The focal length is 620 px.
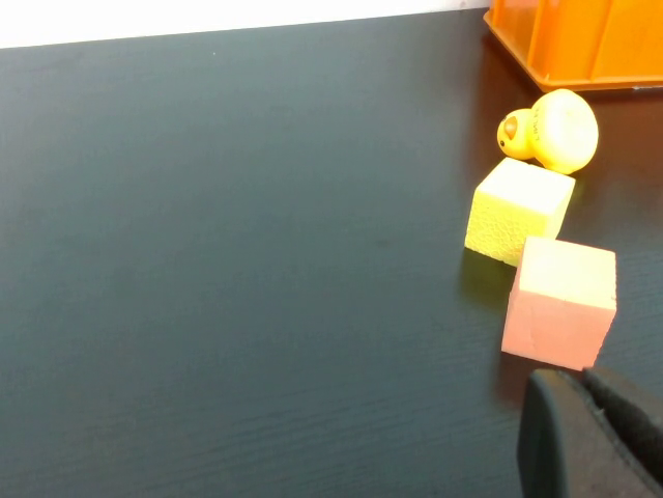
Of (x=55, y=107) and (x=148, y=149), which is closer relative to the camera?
(x=148, y=149)

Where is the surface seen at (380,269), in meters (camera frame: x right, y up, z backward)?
(0.022, -0.008, -0.285)

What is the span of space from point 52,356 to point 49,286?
0.043m

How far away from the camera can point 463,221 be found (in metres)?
0.312

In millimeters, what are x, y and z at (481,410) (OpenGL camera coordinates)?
(54, -58, -227)

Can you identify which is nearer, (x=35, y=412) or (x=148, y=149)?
(x=35, y=412)

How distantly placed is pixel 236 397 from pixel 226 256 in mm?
82

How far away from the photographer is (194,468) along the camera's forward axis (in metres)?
0.211

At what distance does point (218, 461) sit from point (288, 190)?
6.33 inches

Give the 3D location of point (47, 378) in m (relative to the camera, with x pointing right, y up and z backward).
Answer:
(-0.110, -0.049, -0.241)

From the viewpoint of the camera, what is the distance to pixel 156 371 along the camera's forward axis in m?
0.243

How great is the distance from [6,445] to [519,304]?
0.626 ft

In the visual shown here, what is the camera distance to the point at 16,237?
0.308 meters

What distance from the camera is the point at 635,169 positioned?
1.129ft

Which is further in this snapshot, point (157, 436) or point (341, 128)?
point (341, 128)

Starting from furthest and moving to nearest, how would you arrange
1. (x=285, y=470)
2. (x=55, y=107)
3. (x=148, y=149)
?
(x=55, y=107)
(x=148, y=149)
(x=285, y=470)

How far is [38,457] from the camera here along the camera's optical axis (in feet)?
0.707

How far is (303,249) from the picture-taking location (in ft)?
0.974

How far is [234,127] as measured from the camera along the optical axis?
0.388 metres

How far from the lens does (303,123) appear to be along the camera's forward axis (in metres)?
0.390

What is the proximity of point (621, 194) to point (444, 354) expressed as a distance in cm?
15.0

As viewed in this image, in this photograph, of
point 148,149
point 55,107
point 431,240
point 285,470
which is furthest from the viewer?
point 55,107

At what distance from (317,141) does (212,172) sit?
0.219 ft
